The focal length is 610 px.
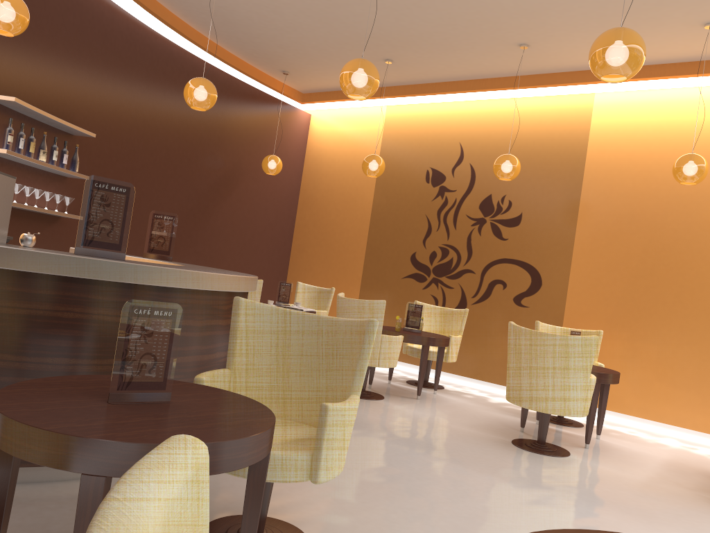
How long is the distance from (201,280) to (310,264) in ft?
21.6

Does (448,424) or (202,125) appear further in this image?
(202,125)

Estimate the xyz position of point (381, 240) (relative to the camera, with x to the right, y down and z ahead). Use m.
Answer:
(0.39, -0.39, 9.23)

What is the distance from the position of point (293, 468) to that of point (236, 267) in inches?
279

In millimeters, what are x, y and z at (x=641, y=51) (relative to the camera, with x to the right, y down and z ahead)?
(1550, -1160, 3325)

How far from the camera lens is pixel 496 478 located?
4114mm

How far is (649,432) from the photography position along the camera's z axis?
6.68m

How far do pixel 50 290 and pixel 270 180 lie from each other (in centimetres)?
698

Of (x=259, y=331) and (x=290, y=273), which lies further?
(x=290, y=273)

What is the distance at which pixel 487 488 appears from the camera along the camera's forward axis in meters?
3.86

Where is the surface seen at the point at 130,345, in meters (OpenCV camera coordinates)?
(-0.73, 0.26, 1.99)

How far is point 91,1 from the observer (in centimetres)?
641

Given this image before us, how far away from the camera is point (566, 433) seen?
596 cm

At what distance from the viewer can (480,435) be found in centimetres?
532

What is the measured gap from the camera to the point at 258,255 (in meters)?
9.67

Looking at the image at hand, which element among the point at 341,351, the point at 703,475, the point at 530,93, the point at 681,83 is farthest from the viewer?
the point at 530,93

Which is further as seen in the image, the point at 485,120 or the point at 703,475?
the point at 485,120

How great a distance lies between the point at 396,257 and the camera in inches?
356

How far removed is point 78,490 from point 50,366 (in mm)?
601

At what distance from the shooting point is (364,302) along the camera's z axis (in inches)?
238

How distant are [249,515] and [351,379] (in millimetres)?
879

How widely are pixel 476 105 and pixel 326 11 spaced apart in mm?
2779

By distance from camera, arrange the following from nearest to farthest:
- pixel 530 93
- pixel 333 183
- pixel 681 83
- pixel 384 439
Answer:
pixel 384 439, pixel 681 83, pixel 530 93, pixel 333 183
